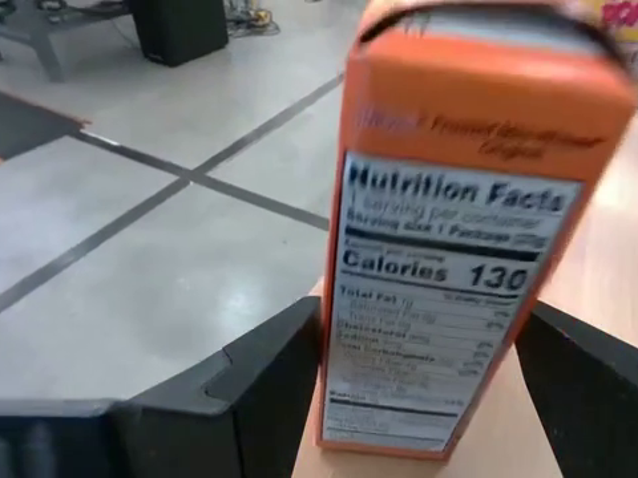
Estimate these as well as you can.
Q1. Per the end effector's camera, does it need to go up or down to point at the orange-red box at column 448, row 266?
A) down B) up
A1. B

